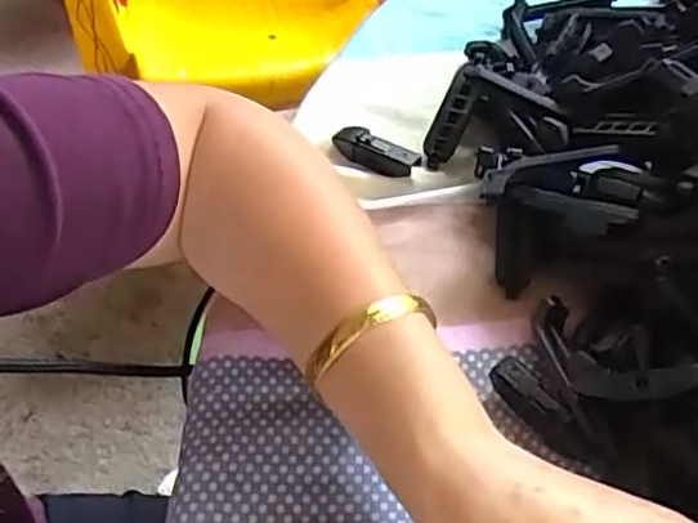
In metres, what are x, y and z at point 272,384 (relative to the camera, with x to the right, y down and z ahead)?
(-0.033, 0.053, 0.314)

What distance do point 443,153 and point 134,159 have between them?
0.599 ft

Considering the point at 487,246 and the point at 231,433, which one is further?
the point at 487,246

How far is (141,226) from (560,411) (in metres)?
0.188

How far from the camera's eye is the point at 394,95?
44.5 cm

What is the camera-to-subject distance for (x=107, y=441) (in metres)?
1.152

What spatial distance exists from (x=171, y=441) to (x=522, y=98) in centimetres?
92.6

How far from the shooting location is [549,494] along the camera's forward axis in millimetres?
199

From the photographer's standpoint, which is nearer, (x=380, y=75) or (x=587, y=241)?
(x=587, y=241)

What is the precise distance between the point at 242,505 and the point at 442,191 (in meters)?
0.188

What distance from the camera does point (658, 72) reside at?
350 mm

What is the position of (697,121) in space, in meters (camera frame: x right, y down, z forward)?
(0.144, -0.058, 0.299)

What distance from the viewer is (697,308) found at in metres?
0.289

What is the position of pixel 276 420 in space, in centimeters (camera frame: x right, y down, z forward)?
(-3.1, 6.7, 30.3)

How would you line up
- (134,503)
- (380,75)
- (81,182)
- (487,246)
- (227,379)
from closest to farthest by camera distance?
(81,182), (227,379), (487,246), (380,75), (134,503)

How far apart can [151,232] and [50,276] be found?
0.139ft

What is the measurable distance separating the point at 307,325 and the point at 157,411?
3.193 feet

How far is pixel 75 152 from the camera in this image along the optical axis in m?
0.279

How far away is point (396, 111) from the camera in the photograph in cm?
42.7

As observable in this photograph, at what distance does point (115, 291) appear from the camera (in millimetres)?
1296

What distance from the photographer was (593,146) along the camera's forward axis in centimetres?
34.2

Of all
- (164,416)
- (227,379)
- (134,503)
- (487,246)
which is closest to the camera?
(227,379)
